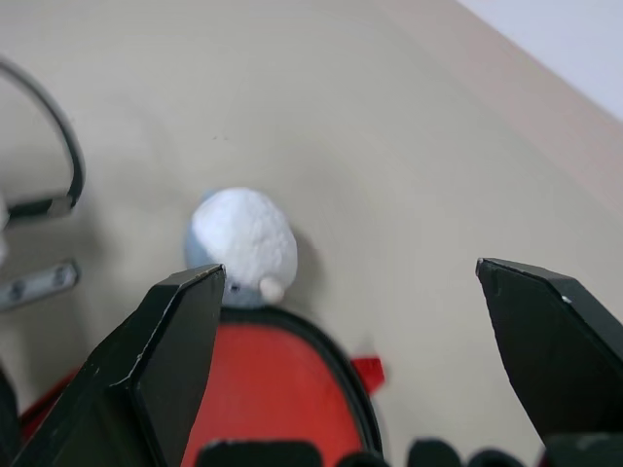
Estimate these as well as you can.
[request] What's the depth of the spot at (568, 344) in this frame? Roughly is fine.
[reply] The spot at (568, 344) is at a depth of 7 centimetres.
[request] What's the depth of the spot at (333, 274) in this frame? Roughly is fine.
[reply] The spot at (333, 274) is at a depth of 30 centimetres.
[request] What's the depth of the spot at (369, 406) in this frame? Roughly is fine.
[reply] The spot at (369, 406) is at a depth of 25 centimetres.
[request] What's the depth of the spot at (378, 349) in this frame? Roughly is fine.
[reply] The spot at (378, 349) is at a depth of 27 centimetres.
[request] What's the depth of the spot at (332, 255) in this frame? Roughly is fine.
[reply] The spot at (332, 255) is at a depth of 31 centimetres.
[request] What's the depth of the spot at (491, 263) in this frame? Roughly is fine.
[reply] The spot at (491, 263) is at a depth of 10 centimetres.
